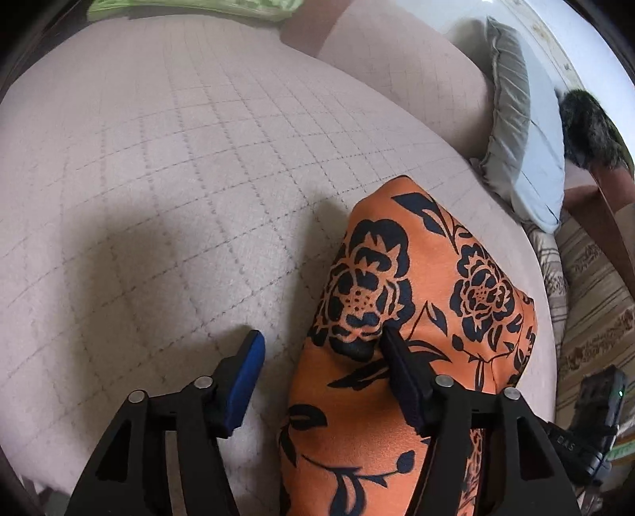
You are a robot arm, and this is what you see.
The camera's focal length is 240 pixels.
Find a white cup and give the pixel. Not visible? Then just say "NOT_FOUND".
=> NOT_FOUND
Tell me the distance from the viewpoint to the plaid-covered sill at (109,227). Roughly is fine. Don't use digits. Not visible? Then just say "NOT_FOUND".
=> NOT_FOUND
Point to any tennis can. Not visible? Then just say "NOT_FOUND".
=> NOT_FOUND
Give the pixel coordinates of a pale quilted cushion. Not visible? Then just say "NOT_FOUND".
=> (159,179)
